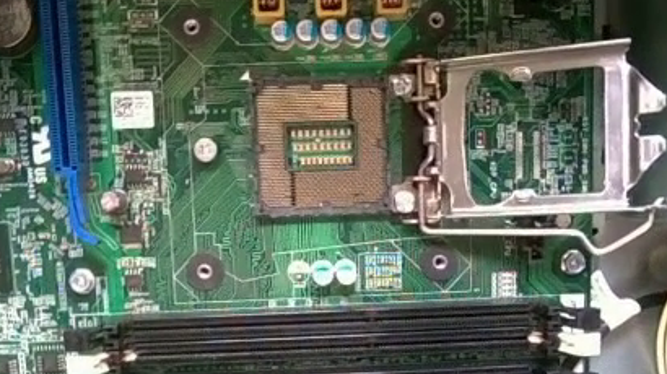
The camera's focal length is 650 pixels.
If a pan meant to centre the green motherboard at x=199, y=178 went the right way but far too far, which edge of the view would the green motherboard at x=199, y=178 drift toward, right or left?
right
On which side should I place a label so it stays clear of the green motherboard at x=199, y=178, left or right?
right
